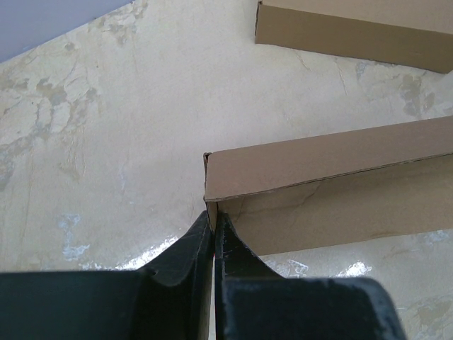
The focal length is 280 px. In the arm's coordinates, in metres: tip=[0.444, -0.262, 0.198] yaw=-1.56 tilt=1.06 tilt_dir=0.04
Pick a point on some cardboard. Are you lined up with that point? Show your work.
Cardboard: pixel (405, 32)
Spot straight below the gripper: (229, 227)
Offset right in the image ≈ 0.204 m
Offset up in the image ≈ 0.218 m
Image right, in the arm's axes = (cos(yaw), sin(yaw)) = (cos(-1.56), sin(-1.56)) = (0.011, -1.000)
Image up, in the arm's axes = (-sin(yaw), cos(yaw)) = (1.000, 0.011)
Move = offset right · image right + offset up · image up = 0.204 · (0.011, -1.000) + 0.218 · (1.000, 0.011) = (0.220, -0.202) m
Target = tip + move = (0.444, -0.262) + (0.220, -0.202) = (0.664, -0.464) m
Distance to move = √(0.220² + (-0.202)²) = 0.299 m
Lined up (within 0.02 m)? 0.299 ≥ 0.02, so no
